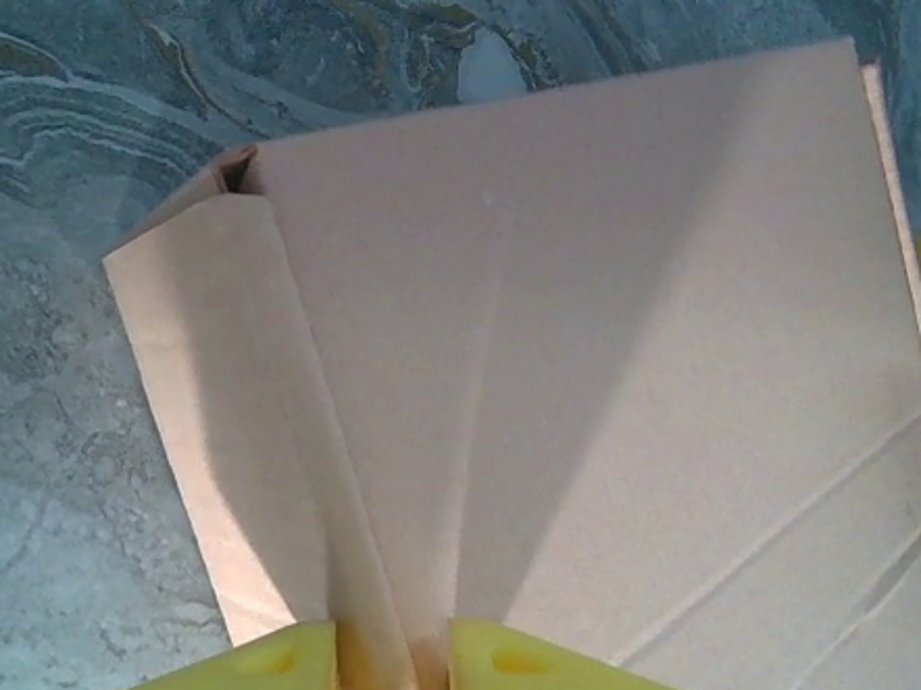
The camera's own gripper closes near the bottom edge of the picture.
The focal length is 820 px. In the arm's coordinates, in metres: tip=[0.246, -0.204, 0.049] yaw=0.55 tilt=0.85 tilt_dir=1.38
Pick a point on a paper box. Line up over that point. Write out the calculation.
Paper box: pixel (596, 359)
Going straight down, the gripper lands at: (388, 667)
Error right in the image ≈ 0.030 m
Error up in the image ≈ 0.037 m
Image right, in the arm's axes = (cos(yaw), sin(yaw)) = (cos(0.55), sin(0.55)) = (0.853, 0.523)
Image up, in the arm's axes = (-sin(yaw), cos(yaw)) = (-0.523, 0.853)
Move = error right × image right + error up × image up = 0.030 × (0.853, 0.523) + 0.037 × (-0.523, 0.853) = (0.006, 0.047) m
Goal = tip + move = (0.246, -0.204) + (0.006, 0.047) = (0.252, -0.157) m
Length of the move = √(0.006² + 0.047²) = 0.047 m
Already lined up (within 0.02 m)? 0.047 ≥ 0.02, so no
